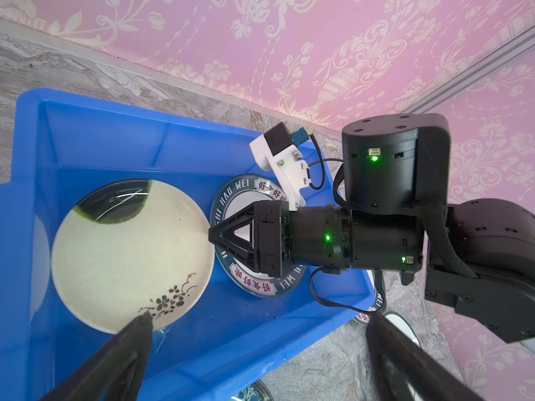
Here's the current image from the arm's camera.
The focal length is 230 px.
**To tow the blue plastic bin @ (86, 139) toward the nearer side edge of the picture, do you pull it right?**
no

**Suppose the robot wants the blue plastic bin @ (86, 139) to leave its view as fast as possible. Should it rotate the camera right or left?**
right

